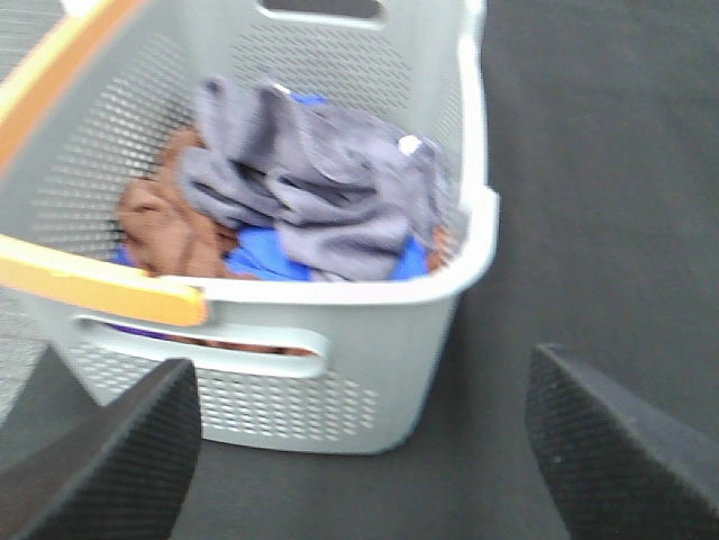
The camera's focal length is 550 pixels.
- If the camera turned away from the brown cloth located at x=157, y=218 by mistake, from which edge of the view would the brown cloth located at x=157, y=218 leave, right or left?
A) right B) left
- B)
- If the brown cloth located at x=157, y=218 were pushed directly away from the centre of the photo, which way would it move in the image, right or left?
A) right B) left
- B)
